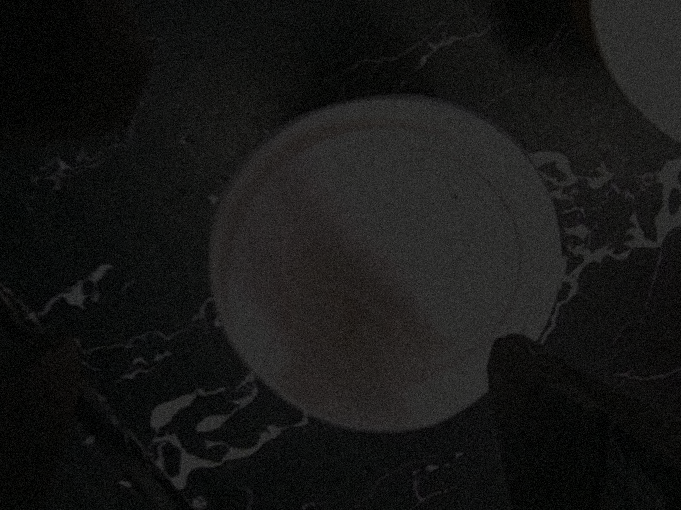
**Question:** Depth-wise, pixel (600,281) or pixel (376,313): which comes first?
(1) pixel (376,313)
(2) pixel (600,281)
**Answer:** 1

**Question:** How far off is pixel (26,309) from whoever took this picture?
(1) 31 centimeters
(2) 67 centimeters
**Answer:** 1

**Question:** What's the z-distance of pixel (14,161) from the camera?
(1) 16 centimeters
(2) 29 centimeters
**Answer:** 2

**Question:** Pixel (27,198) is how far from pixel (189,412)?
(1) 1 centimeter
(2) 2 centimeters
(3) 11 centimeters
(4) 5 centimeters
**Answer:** 3

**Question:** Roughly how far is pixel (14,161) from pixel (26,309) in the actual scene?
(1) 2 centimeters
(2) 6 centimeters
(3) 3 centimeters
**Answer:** 2

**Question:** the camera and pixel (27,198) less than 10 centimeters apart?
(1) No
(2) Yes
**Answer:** 1

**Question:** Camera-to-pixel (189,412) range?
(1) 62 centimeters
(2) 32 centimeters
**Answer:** 2

